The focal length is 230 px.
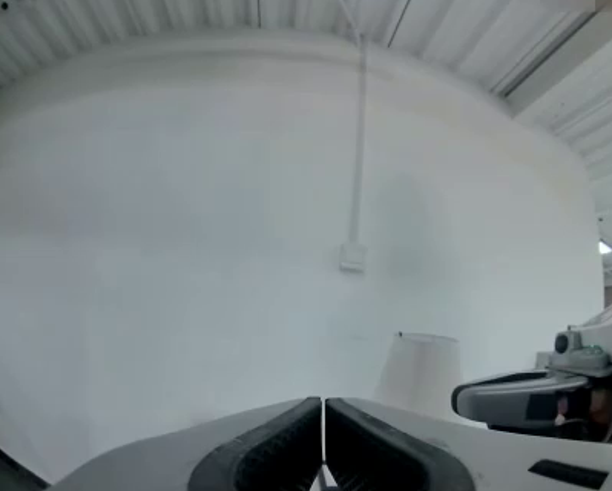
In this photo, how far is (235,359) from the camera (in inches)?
26.42

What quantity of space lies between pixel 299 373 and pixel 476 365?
708 millimetres

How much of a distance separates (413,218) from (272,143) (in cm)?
60.5

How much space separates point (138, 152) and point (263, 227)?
635 millimetres

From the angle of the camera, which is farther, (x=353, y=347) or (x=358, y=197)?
(x=358, y=197)

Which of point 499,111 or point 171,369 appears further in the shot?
point 499,111

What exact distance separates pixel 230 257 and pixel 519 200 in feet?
4.471

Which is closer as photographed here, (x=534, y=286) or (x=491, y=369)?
(x=491, y=369)

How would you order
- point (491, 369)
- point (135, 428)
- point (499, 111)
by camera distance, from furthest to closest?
point (499, 111), point (491, 369), point (135, 428)

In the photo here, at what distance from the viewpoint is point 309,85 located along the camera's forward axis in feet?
3.187

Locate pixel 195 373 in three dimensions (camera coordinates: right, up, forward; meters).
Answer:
(-0.370, -0.407, 0.649)

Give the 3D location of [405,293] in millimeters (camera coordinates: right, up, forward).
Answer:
(353, -165, 764)

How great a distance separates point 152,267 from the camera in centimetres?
72.9

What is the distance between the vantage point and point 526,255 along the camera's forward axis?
2.799ft

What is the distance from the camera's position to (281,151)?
0.868 meters

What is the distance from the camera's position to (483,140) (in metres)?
0.996

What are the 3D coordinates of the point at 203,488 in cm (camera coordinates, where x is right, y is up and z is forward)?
(-2.7, -5.9, 3.6)

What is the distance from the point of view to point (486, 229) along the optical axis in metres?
0.861

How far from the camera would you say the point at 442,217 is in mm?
853

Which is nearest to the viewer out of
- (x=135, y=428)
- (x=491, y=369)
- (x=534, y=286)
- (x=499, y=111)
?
(x=135, y=428)

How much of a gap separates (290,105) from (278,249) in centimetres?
62.6

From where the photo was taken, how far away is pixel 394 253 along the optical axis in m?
0.798

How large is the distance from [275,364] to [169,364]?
362 mm
